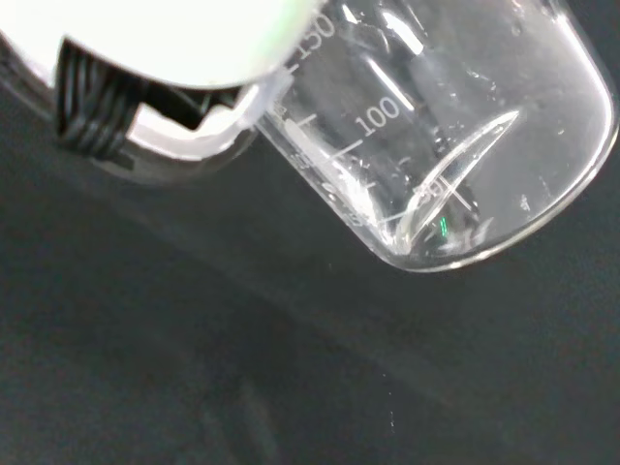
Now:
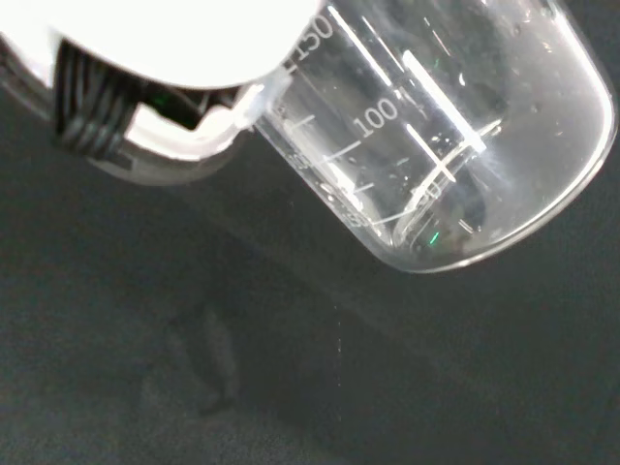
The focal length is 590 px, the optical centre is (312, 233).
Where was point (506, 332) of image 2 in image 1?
[585, 399]
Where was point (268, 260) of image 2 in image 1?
[307, 325]
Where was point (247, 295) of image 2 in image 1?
[286, 365]
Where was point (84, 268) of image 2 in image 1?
[114, 342]
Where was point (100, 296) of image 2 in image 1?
[130, 371]
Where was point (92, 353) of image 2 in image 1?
[122, 433]
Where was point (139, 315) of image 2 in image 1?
[172, 390]
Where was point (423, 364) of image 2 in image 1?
[492, 439]
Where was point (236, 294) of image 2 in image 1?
[274, 364]
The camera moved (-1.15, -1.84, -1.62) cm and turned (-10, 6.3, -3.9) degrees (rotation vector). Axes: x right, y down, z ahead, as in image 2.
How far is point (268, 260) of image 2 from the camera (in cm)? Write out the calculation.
Same point in image 1: (307, 325)
Lens distortion: small
Corrected for the turn = (307, 325) rotated by (10, -6.3, 3.9) degrees = (239, 219)
Disparity in y = 219 - 260 = -41 px
Pixels from centre = 219 - 233 = -14 px
Depth = (focal length * move down - pixels from centre * move ahead) / disparity = (590 * (-1.84) - (-14) * (-1.62)) / (-41) = (-1085.6 - 22.68) / (-41) = -1108.28 / (-41) = 27.0 cm
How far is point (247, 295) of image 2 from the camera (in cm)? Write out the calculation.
Same point in image 1: (286, 365)
Lens distortion: small
Corrected for the turn = (286, 365) rotated by (10, -6.3, 3.9) degrees = (216, 257)
Disparity in y = 257 - 295 = -38 px
Pixels from centre = 257 - 233 = 24 px
Depth = (focal length * move down - pixels from centre * move ahead) / disparity = (590 * (-1.84) - 24 * (-1.62)) / (-38) = (-1085.6 - (-38.88)) / (-38) = -1046.72 / (-38) = 27.5 cm
